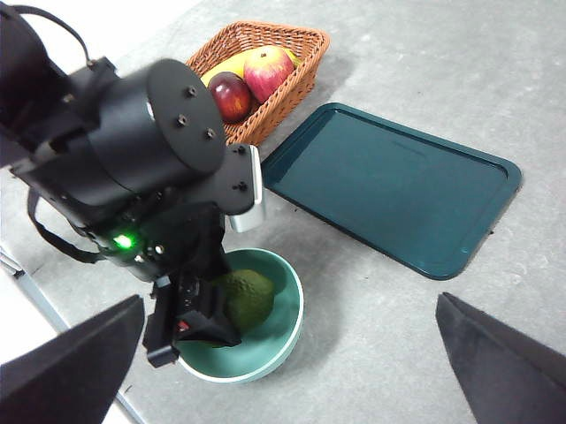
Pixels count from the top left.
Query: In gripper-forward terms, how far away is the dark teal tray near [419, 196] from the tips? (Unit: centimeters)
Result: 30.0
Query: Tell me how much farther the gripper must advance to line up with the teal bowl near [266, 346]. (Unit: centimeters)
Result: 18.4
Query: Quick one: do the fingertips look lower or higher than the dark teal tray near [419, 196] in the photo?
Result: lower
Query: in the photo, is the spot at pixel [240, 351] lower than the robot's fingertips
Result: yes
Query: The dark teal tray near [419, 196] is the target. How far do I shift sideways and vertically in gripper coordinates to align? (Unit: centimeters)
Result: right by 13.9; down by 6.9
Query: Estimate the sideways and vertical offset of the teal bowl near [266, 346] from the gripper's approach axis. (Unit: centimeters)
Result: left by 2.1; down by 17.0
